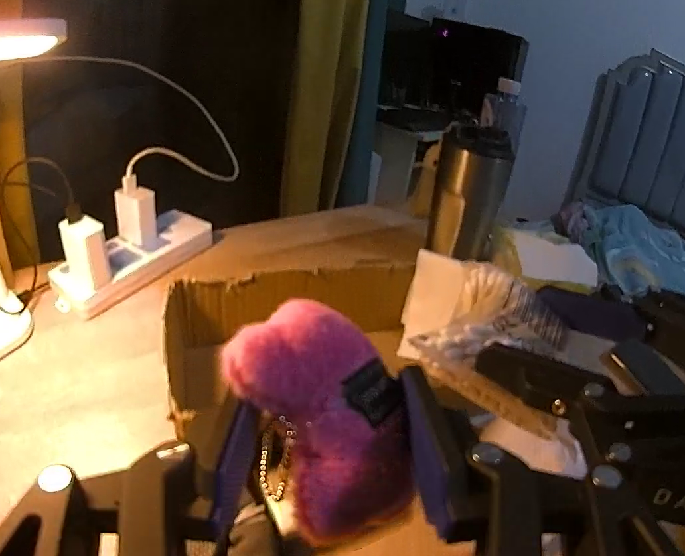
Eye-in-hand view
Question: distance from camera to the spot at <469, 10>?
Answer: Approximately 65.3 inches

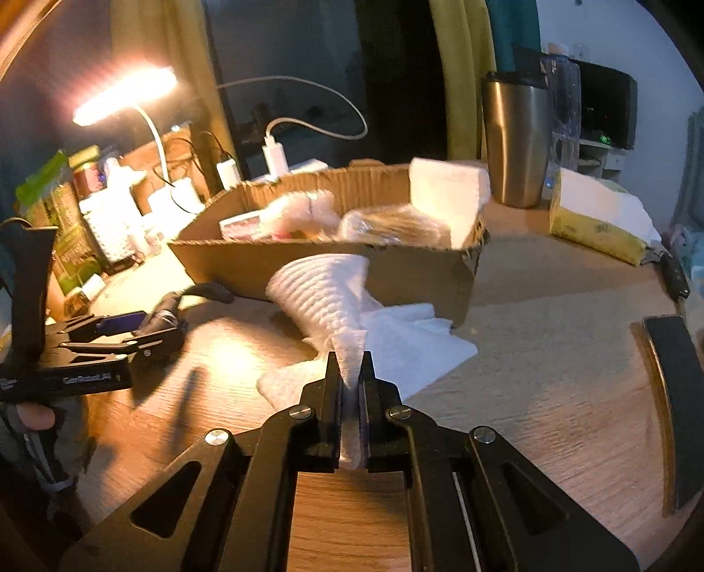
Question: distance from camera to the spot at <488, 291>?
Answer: Approximately 7.5 inches

